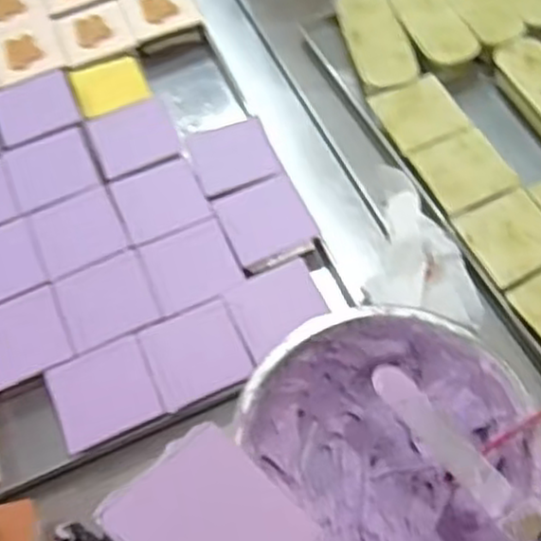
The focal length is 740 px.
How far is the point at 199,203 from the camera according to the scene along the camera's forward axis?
2.405 ft

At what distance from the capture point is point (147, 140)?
2.610 feet

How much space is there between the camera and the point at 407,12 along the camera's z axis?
82.9cm

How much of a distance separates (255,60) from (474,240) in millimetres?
357

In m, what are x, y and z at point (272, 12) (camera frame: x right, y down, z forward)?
(0.003, -0.317, 0.899)

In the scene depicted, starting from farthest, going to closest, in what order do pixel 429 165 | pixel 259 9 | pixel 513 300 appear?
1. pixel 259 9
2. pixel 429 165
3. pixel 513 300

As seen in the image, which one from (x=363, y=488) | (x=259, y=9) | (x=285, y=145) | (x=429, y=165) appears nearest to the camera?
(x=363, y=488)

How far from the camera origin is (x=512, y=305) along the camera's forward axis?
652 millimetres

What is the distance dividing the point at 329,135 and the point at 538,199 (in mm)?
234

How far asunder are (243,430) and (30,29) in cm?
55.7

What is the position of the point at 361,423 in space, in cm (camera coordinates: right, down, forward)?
(7.9, 13.2, 63.5)

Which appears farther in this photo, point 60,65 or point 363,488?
point 60,65

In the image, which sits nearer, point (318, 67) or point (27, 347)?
point (27, 347)

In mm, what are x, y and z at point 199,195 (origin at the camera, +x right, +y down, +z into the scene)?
(-70, -75, 738)

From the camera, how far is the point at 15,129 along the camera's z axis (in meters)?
0.802

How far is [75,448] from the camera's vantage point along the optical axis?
62.2 centimetres

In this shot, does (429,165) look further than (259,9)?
No

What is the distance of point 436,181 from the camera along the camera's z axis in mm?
723

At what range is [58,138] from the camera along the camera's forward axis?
2.582ft

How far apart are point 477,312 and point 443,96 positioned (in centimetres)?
24.1

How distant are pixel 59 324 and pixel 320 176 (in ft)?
0.990

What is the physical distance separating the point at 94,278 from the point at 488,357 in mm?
366

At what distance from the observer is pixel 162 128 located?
2.651 ft
